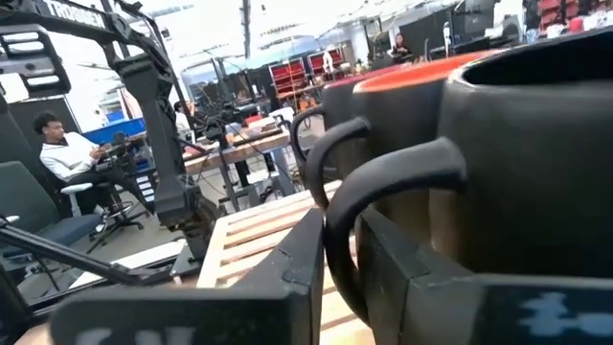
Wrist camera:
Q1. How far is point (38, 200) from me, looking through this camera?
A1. Somewhere near 228.7 centimetres.

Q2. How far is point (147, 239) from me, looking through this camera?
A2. Somewhere near 263.8 centimetres.

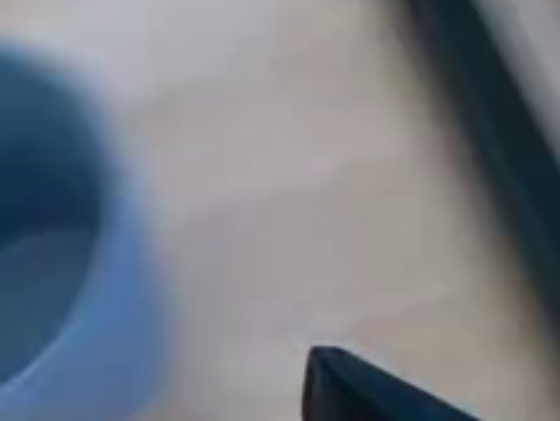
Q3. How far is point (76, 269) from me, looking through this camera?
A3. Somewhere near 25.7 centimetres.

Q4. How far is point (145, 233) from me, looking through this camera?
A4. Somewhere near 26.5 centimetres.

